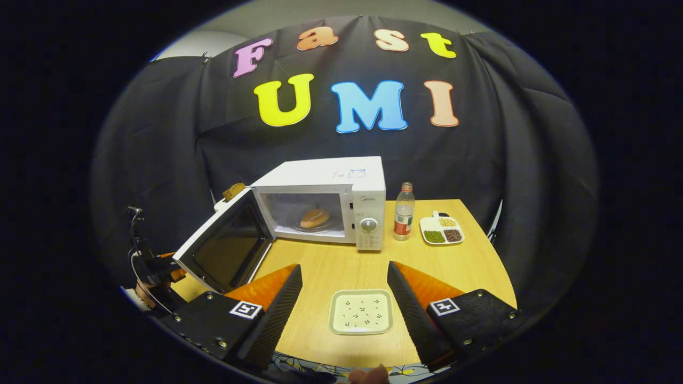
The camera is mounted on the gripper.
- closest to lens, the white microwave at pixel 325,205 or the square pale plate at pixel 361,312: the square pale plate
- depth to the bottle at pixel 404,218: 20 inches
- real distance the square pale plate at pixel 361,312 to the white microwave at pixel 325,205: 18 inches
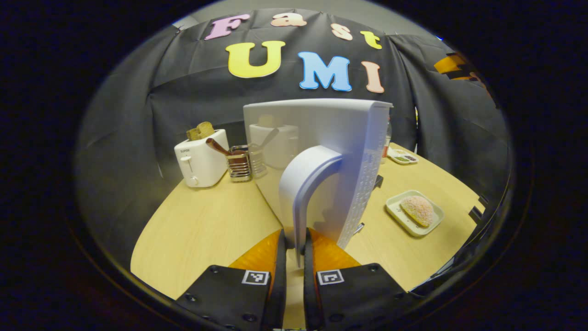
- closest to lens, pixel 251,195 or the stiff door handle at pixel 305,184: the stiff door handle at pixel 305,184
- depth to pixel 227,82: 25 inches
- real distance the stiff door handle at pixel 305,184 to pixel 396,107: 51 inches
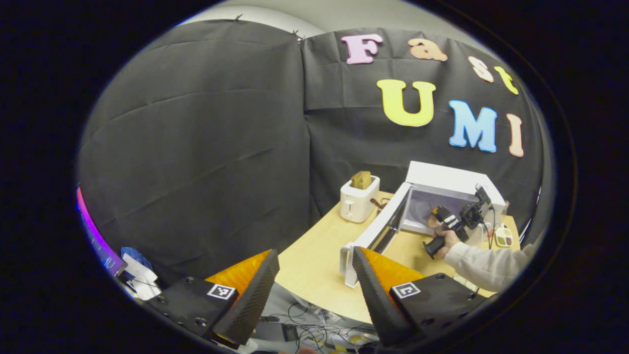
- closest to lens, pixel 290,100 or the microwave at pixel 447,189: the microwave at pixel 447,189
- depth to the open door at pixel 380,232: 12 inches
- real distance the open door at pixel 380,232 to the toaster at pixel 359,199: 14 inches
